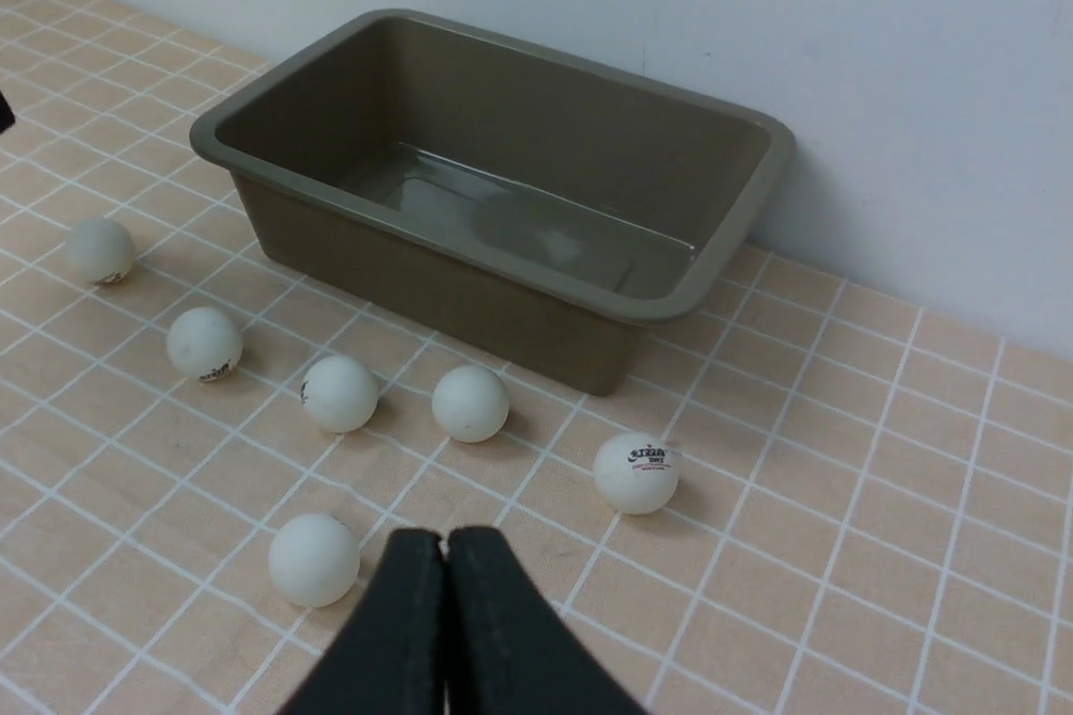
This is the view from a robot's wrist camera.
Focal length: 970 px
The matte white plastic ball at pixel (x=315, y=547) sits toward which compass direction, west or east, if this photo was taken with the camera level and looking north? west
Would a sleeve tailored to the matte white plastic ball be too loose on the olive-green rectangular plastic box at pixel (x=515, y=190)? no
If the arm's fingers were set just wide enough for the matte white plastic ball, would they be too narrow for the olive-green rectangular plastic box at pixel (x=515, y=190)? yes
